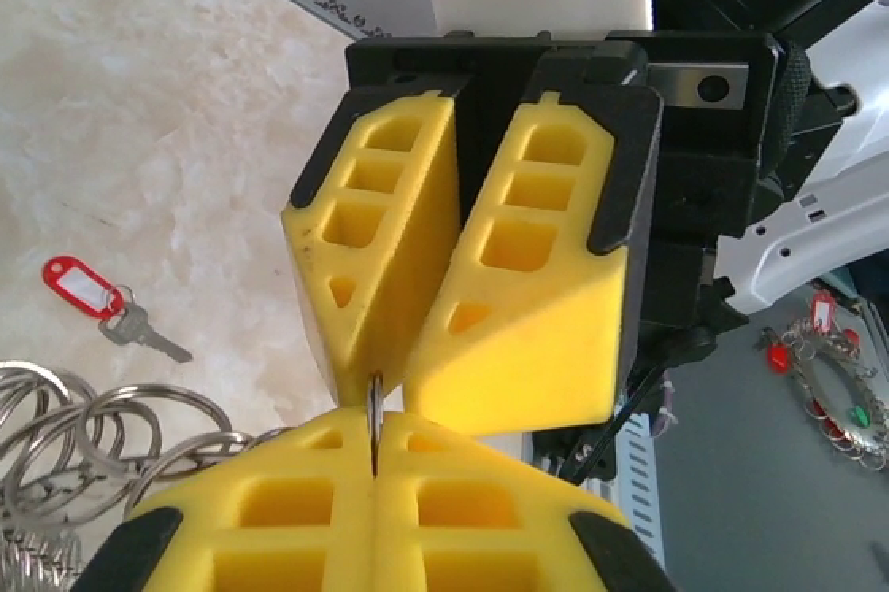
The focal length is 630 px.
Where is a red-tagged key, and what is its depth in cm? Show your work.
Pixel: (69, 275)
Endpoints: (48, 262), (117, 313)
Span in pixels = √((117 − 48)² + (313 − 262)²) = 86 px
True span ≈ 4.9 cm
Depth = focal length × true span ÷ span in pixels = 630 × 4.9 ÷ 86 = 35.9 cm
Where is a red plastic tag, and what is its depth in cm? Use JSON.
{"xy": [823, 305], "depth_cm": 76.2}
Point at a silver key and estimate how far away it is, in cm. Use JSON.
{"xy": [124, 329], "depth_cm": 35.2}
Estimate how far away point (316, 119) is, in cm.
52.4
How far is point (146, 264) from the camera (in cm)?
38.0
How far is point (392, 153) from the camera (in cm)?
12.3
